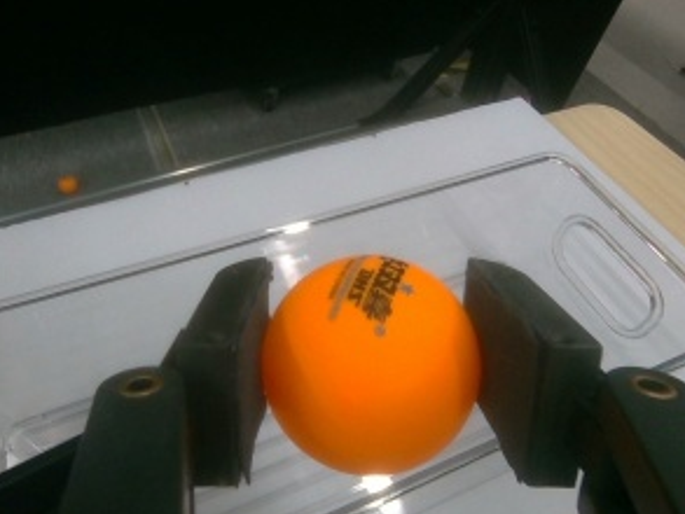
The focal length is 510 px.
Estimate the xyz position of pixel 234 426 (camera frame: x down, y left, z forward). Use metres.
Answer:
(0.024, 0.015, 0.070)

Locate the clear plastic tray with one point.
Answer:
(632, 279)

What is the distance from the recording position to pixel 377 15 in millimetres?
1200

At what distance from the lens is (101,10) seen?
91.6cm

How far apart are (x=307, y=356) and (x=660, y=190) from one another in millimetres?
365

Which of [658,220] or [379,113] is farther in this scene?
[379,113]

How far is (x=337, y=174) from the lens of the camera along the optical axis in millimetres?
311

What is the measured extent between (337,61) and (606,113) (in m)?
0.960

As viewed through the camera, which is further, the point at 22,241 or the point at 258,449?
the point at 22,241

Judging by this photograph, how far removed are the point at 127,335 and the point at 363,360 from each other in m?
0.152

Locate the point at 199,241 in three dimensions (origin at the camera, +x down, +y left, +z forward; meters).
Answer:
(-0.008, 0.077, 0.269)

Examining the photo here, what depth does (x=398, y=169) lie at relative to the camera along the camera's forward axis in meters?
0.317

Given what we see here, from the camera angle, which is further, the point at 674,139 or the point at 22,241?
the point at 674,139

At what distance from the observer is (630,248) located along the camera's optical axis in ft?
0.675

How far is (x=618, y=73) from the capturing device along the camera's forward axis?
5.639ft

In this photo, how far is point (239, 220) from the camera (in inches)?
11.05

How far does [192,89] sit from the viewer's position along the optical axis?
1.170m

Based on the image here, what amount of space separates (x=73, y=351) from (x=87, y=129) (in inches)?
51.91

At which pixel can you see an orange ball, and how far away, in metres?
[370, 365], 0.071 metres
